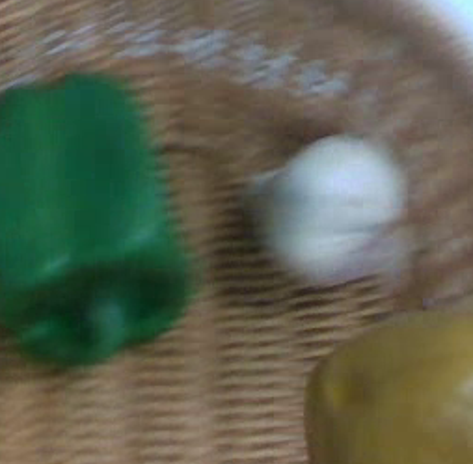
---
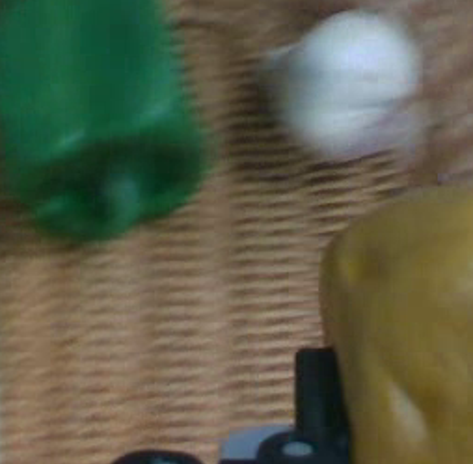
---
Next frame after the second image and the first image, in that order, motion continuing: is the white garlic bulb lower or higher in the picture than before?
lower
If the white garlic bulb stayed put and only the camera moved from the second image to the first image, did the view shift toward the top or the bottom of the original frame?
the top
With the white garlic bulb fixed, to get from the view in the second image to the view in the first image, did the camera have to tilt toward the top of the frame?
yes
